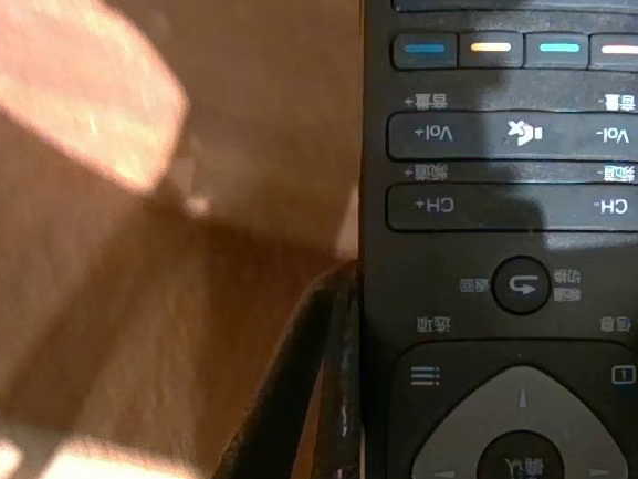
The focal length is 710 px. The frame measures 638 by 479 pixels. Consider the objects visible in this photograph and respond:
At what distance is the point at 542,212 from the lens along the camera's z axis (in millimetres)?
91

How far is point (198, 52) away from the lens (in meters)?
0.226

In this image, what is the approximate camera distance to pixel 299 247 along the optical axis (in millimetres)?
243

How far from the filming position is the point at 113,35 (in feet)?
0.743

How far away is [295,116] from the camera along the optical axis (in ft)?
0.748

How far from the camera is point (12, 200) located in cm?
22.0

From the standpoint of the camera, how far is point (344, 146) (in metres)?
0.230

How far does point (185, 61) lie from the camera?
0.743 ft
